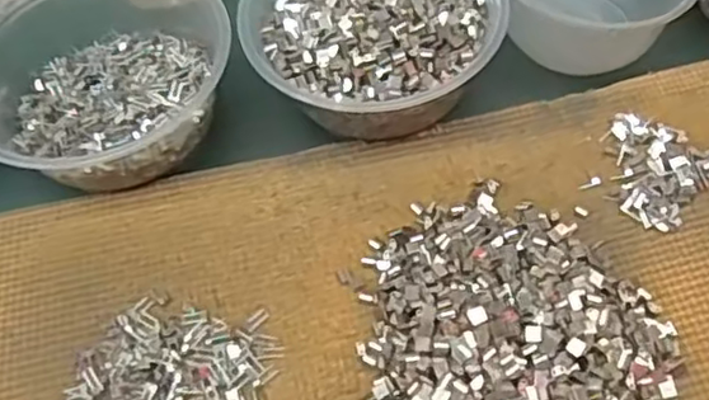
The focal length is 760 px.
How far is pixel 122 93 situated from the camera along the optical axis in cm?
41.0

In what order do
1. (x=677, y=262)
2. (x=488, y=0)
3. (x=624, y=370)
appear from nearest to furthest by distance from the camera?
1. (x=624, y=370)
2. (x=677, y=262)
3. (x=488, y=0)

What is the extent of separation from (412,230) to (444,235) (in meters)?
0.016

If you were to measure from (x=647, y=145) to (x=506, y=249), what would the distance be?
0.329ft

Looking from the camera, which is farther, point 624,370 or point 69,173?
point 69,173

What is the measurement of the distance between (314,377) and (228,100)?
16.8 cm

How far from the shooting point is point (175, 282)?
377 mm

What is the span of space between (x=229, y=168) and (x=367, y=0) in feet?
0.373

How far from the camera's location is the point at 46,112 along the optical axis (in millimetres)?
413

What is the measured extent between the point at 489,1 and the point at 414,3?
4.0cm

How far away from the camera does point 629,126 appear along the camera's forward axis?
392mm

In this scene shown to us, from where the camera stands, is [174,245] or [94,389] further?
[174,245]

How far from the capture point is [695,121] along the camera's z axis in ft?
1.285

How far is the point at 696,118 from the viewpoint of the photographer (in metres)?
0.392

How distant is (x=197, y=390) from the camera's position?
342 millimetres

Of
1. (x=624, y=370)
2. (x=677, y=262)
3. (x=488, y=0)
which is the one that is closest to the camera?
(x=624, y=370)

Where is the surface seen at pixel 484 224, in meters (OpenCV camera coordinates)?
(0.063, 0.011, 0.367)

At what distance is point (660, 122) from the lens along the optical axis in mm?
392

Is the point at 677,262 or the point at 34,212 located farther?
the point at 34,212

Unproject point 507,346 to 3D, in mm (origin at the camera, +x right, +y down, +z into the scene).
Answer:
(65, 61, 324)

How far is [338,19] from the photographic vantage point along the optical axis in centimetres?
38.6

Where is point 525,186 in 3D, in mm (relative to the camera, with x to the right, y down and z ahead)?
(87, -7, 383)

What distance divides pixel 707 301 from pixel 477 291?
4.20 inches
